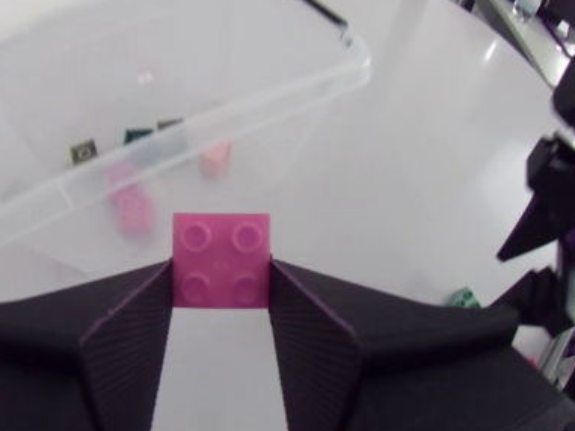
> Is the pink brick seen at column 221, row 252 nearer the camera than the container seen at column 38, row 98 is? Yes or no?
yes
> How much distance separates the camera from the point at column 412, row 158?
The depth is 16.2 in.
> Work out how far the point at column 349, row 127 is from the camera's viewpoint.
It's 16.2 in away.
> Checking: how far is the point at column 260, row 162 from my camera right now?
I'd say 12.1 in.
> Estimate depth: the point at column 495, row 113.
About 19.8 in.
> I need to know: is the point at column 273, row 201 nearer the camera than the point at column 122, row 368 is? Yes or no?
no
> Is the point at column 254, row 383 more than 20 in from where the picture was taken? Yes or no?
no
